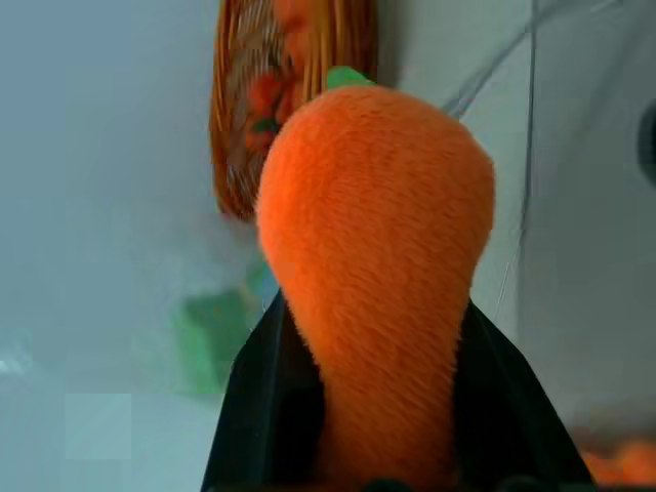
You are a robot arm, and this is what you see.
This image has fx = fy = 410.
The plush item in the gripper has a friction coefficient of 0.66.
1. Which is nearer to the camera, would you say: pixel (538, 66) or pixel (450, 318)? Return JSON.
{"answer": "pixel (450, 318)"}
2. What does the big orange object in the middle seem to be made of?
It seems to be made of soft, fuzzy plush fabric.
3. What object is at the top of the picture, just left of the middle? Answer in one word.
Basket
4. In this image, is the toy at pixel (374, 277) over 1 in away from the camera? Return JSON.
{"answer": true}
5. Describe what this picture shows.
A fuzzy orange plush item with a bit of green at its tip is held between dark gripper fingers above a pale surface, with a wicker basket of red and orange items and a blurry green object nearby.
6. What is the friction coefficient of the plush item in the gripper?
Its friction coefficient is 0.66.
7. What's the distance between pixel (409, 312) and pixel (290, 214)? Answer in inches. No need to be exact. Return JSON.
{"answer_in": 1}
